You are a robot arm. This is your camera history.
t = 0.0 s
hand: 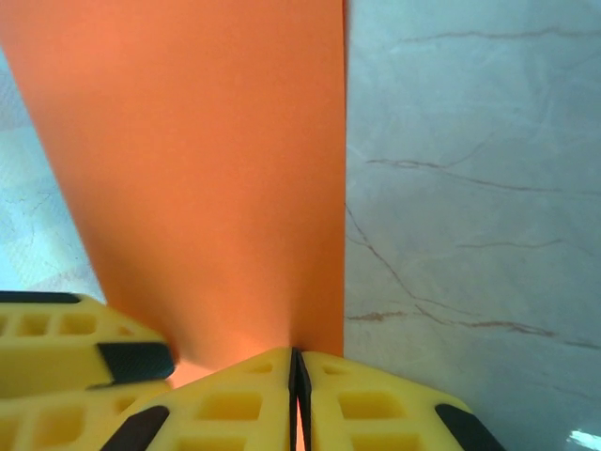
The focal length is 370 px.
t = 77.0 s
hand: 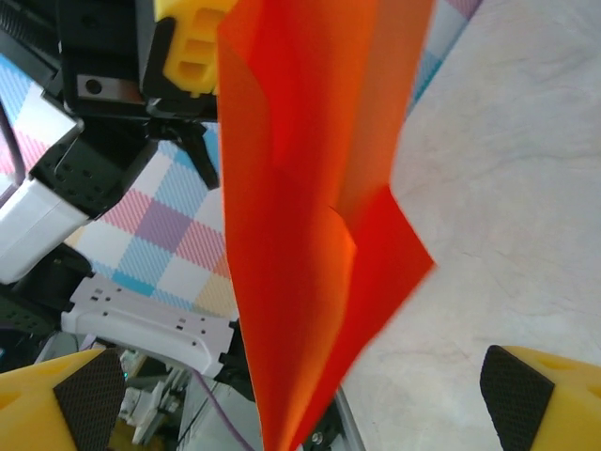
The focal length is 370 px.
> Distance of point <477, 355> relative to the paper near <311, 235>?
Approximately 0.296 m.
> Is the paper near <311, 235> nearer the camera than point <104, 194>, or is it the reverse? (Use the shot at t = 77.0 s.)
The paper near <311, 235>, I think.
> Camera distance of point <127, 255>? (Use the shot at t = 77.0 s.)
Point <127, 255> sits about 0.724 m away.
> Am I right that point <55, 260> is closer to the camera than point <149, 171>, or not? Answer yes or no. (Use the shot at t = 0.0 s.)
no
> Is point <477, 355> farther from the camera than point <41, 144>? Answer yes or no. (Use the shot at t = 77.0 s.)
no
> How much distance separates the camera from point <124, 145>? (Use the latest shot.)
Roughly 0.253 m from the viewpoint.
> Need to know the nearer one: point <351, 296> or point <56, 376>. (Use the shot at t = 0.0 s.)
Point <351, 296>, I think.
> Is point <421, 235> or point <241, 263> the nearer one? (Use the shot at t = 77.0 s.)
That's point <241, 263>.
